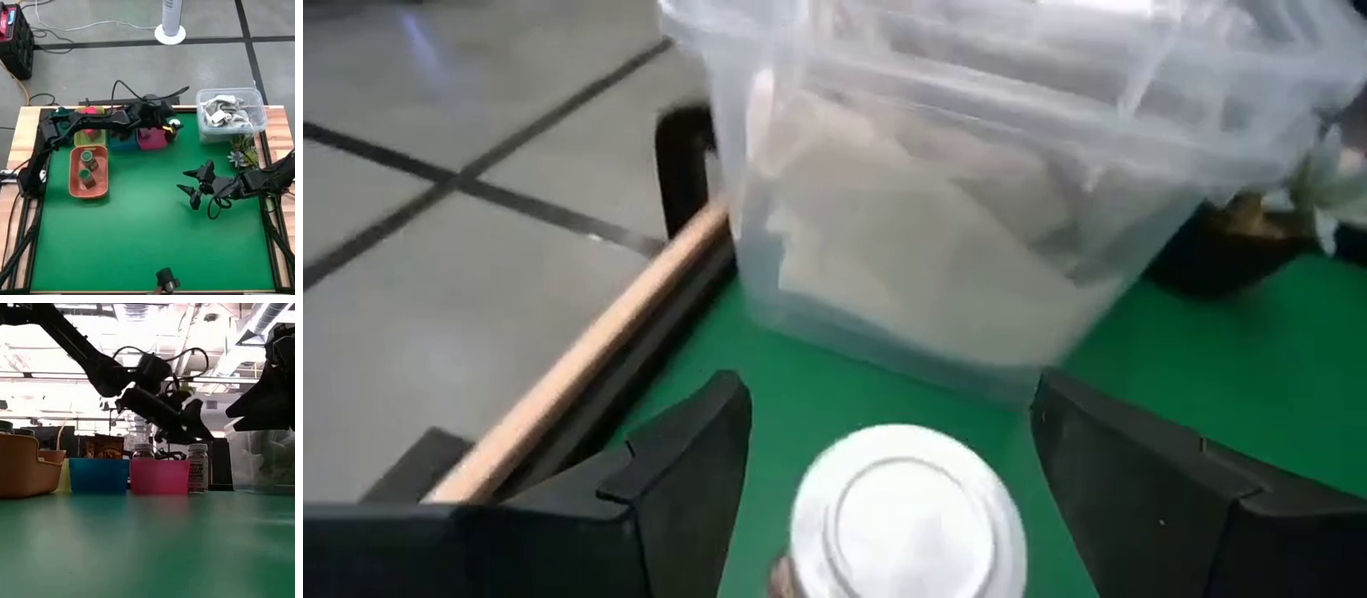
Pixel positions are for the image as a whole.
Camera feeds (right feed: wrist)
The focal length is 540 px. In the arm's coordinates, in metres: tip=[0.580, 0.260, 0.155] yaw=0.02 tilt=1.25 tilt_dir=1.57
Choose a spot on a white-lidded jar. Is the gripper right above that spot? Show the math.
White-lidded jar: at (905, 510)
Going straight down, the gripper lands at: (884, 428)
Gap right in the picture ≈ 0.004 m
Gap up in the picture ≈ -0.017 m
Picture right, in the arm's axes = (cos(yaw), sin(yaw)) = (cos(0.02), sin(0.02)) = (1.000, 0.020)
Picture up, in the arm's axes = (-sin(yaw), cos(yaw)) = (-0.020, 1.000)
Move = gap right · picture right + gap up · picture up = 0.004 · (1.000, 0.020) + (-0.017) · (-0.020, 1.000) = (0.004, -0.017) m
Target = tip + move = (0.580, 0.260) + (0.004, -0.017) = (0.584, 0.243) m
Length of the move = √(0.004² + (-0.017)²) = 0.017 m
Lined up (within 0.02 m)? 0.017 < 0.02, so yes
